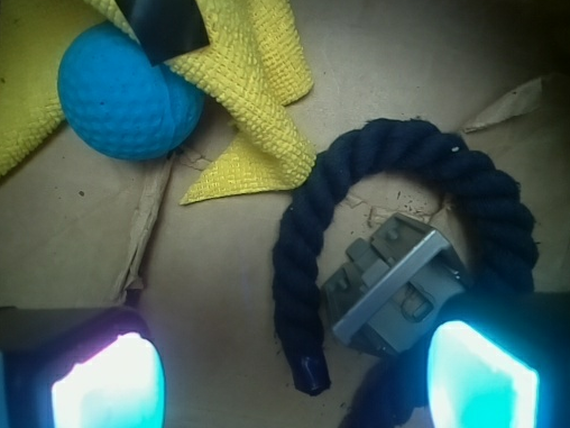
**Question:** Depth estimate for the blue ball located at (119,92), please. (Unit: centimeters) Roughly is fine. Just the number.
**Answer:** 10

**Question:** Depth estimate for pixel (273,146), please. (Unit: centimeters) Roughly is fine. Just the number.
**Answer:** 13

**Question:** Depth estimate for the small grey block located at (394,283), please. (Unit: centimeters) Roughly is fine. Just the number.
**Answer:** 12

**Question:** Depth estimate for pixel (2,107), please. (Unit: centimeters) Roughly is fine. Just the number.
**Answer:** 13

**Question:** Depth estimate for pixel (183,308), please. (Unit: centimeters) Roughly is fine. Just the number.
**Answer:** 14

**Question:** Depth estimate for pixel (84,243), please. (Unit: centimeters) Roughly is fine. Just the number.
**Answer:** 14

